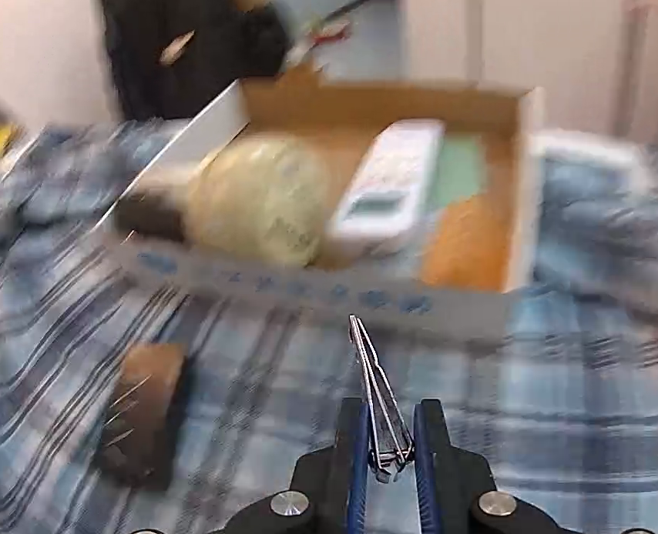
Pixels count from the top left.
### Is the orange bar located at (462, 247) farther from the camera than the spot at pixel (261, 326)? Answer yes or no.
no

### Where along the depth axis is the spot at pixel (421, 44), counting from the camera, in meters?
around 1.520 m

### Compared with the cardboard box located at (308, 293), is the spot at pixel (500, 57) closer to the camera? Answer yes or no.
no

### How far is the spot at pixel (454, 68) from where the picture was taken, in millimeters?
around 1518 mm

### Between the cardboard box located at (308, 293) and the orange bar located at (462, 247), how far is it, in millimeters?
around 74 mm

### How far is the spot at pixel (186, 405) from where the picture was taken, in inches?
around 8.2 in

